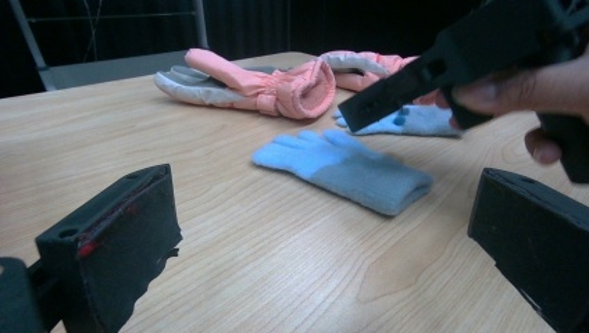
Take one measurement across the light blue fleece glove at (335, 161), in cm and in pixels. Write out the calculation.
Real size ≈ 13.0 cm
Edges: (276, 138), (421, 195)
Apparent size = √((421 − 276)² + (195 − 138)²) = 156 px
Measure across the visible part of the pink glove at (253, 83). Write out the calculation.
Real size ≈ 21.4 cm
Edges: (156, 75), (334, 91)
Apparent size = √((334 − 156)² + (91 − 75)²) = 179 px
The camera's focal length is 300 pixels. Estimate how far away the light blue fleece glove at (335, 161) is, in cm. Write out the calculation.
Depth = focal length × real size / apparent size = 300 × 13.0 / 156 = 25.0 cm
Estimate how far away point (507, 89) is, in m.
0.150
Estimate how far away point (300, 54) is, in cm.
62.6
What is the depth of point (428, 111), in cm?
31.6
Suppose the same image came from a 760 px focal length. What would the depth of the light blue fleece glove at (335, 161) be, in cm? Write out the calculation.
Depth = focal length × real size / apparent size = 760 × 13.0 / 156 = 63.3 cm
